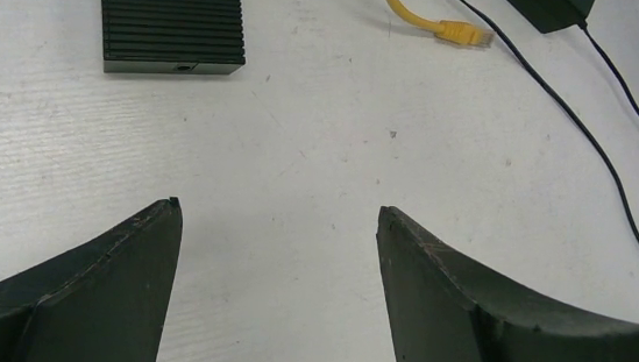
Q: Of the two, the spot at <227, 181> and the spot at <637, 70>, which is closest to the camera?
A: The spot at <227, 181>
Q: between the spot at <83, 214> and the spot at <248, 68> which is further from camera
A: The spot at <248, 68>
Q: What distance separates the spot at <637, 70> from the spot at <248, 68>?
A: Roughly 13.0 inches
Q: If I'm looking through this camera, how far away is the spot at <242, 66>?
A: Roughly 10.7 inches
